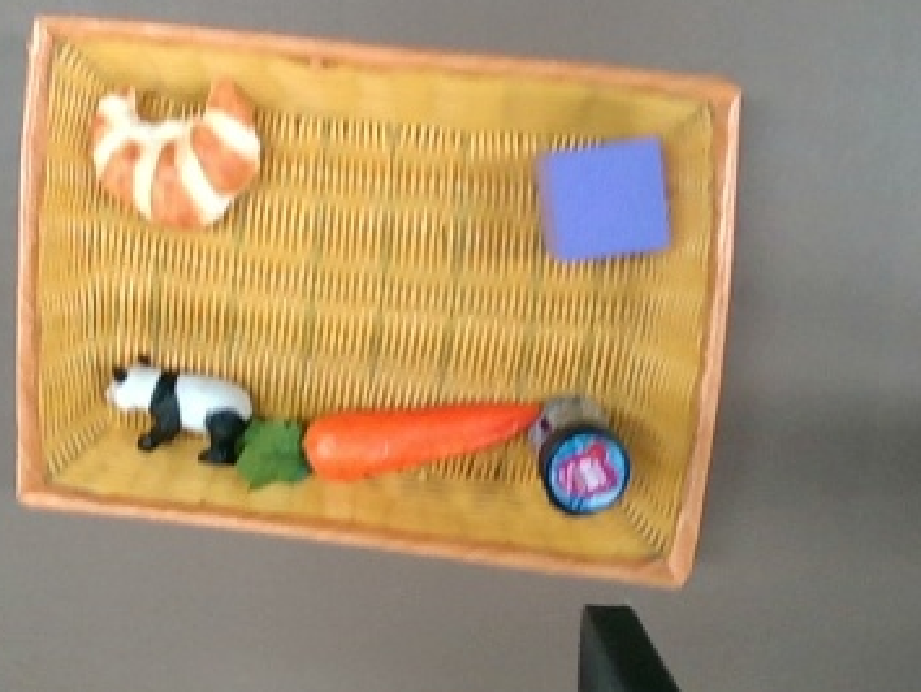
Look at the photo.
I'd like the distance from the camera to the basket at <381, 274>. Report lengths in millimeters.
Somewhere near 622 millimeters.
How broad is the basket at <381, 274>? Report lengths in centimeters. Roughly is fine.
About 28 centimeters.
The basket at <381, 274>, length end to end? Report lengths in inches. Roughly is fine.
It's about 16 inches long.
